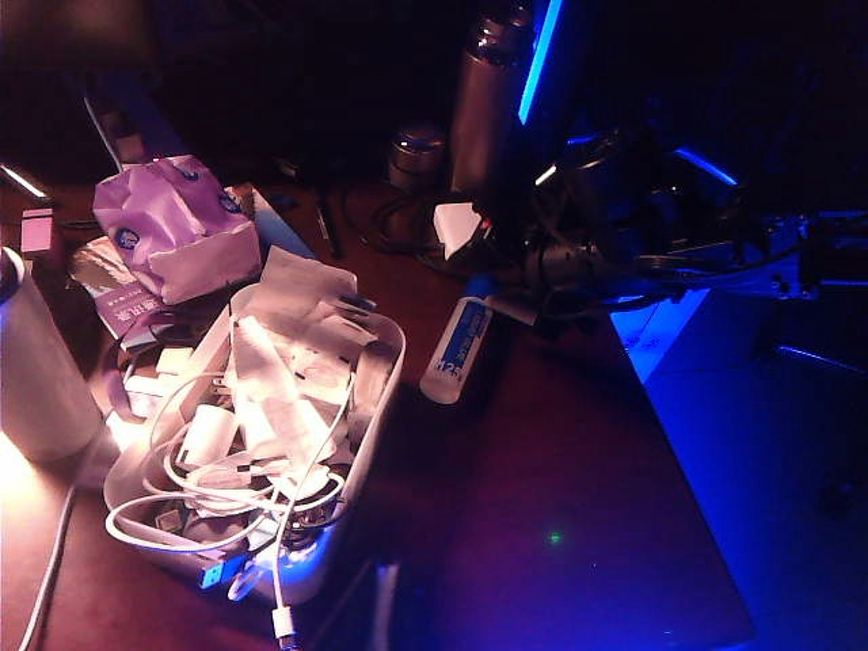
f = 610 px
How wide is the glue at 460,350 from the gripper's point of view?
=> about 38 millimeters
How far off is the tall metal flask at 487,102 from whoever took this picture?
=> about 666 millimeters
Let me know the depth of the glue at 460,350.
=> about 598 millimeters
